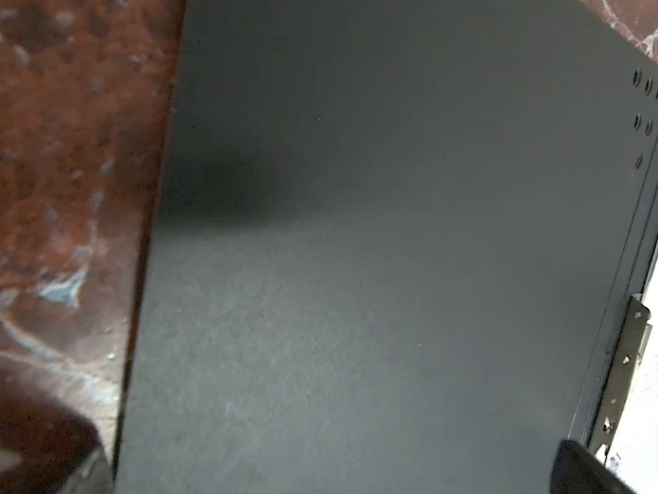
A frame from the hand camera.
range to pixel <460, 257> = 0.153m.
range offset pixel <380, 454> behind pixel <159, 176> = 0.070m.
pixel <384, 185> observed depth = 0.124m.
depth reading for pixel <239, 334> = 0.111m.
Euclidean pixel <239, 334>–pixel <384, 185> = 0.051m.
